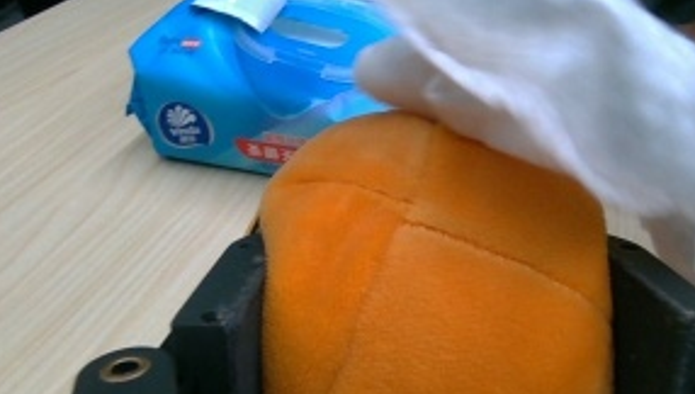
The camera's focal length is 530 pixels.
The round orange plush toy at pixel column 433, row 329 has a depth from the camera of 7.3 centimetres.
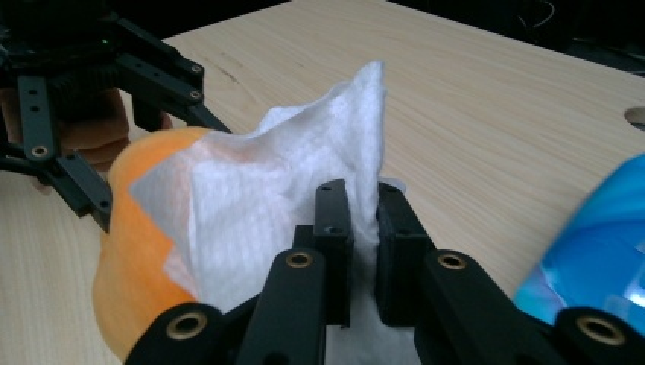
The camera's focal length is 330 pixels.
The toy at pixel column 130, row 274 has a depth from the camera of 10.3 centimetres.
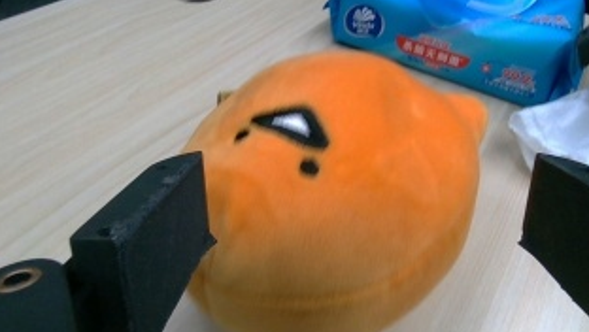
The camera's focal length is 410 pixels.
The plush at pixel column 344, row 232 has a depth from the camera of 12.3 centimetres.
